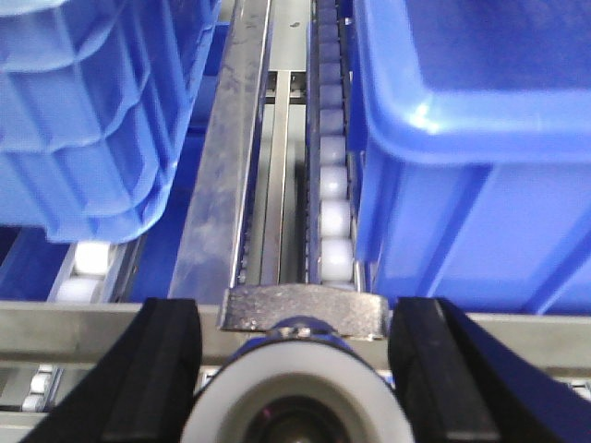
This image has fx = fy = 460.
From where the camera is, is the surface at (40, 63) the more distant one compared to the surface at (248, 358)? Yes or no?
Yes.
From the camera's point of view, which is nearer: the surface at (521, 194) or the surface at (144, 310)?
The surface at (144, 310).
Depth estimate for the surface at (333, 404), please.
About 8.6 cm.
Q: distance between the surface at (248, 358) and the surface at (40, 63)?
About 17.2 cm.
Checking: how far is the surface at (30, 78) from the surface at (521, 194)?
About 21.7 cm.
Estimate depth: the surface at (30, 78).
About 20.4 cm.
